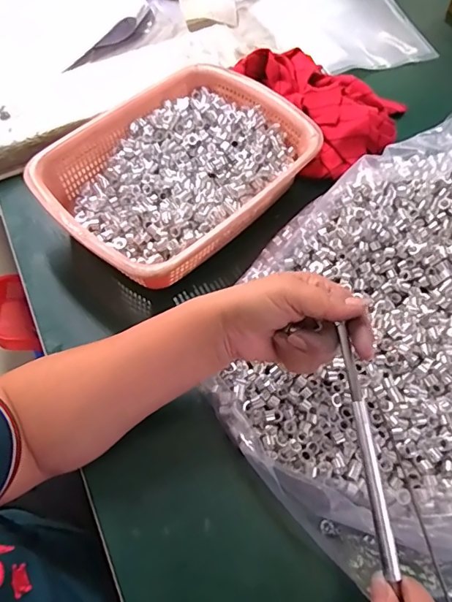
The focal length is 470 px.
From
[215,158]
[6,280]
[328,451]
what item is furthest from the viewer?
[6,280]

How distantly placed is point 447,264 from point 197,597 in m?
0.382

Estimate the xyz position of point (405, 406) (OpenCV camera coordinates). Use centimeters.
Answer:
(16.3, 9.6, 42.4)

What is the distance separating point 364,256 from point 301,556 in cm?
29.3

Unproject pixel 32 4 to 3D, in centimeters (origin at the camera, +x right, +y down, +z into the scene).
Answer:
(-32.8, -50.4, 79.4)

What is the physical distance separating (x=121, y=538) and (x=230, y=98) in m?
0.508

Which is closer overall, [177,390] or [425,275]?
[177,390]

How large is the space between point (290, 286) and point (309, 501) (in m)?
0.180

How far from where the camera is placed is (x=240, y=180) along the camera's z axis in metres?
0.532

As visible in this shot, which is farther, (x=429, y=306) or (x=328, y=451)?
(x=429, y=306)

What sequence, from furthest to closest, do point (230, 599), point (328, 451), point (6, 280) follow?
point (6, 280)
point (328, 451)
point (230, 599)

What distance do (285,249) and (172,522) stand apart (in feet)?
0.958

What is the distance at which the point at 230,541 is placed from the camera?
39.0 cm

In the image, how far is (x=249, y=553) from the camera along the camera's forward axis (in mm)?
385

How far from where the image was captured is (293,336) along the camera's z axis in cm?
36.7

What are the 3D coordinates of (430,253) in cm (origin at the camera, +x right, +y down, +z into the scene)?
(21.2, -4.9, 48.6)

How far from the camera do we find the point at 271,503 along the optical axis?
40.7cm

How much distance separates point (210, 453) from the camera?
0.428 meters

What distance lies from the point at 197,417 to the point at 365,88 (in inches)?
18.87

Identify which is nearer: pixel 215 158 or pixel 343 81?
pixel 215 158

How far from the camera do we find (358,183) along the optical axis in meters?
0.531

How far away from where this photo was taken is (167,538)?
390mm

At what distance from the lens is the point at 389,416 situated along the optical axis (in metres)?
0.419
